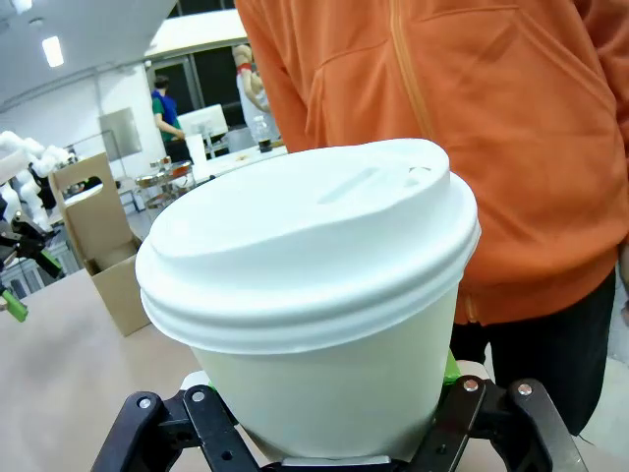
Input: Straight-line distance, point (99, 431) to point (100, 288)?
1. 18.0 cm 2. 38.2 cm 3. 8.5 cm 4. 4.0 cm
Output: 1. 18.0 cm
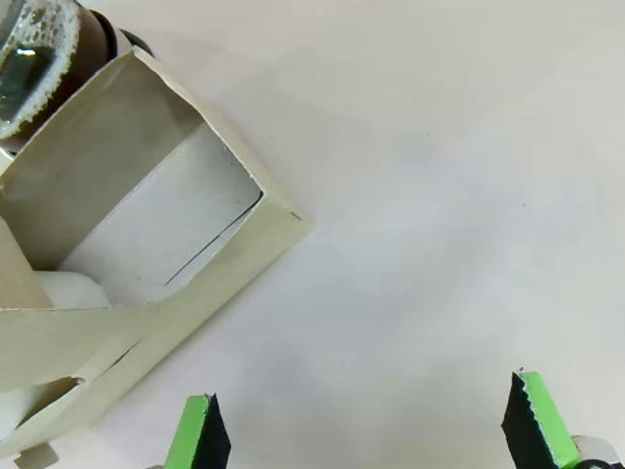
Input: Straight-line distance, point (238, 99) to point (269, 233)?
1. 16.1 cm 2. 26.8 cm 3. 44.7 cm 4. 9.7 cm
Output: 4. 9.7 cm
